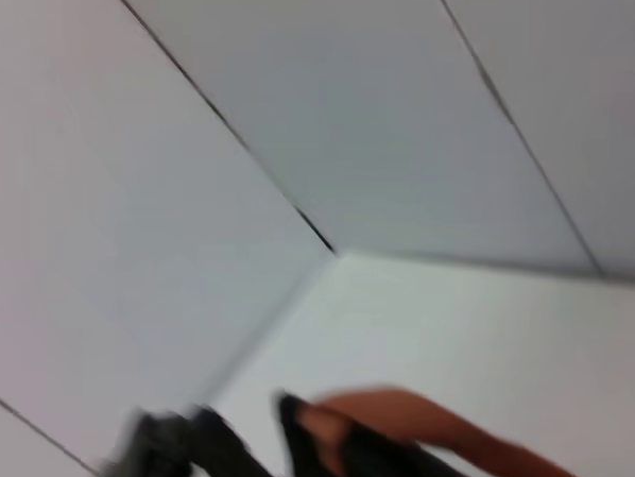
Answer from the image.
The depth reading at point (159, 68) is 727 millimetres.
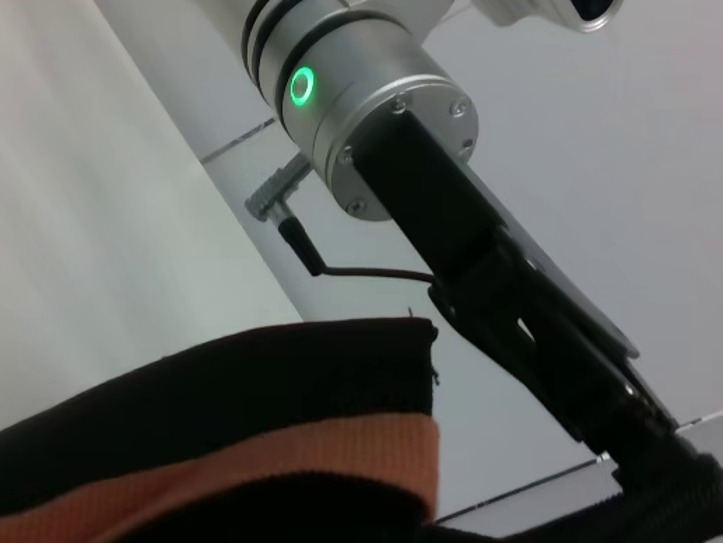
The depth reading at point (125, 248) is 511 millimetres.
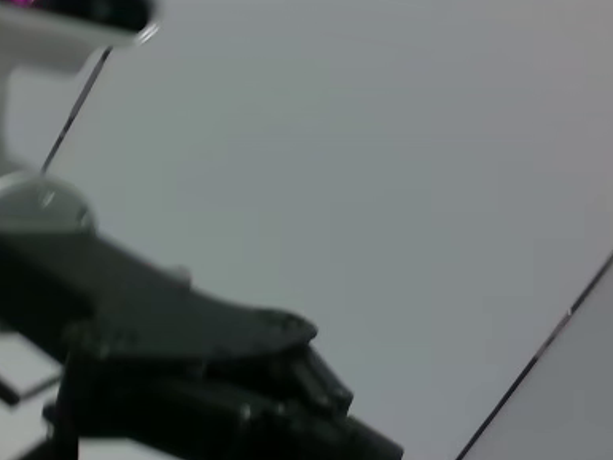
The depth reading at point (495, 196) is 706 millimetres.
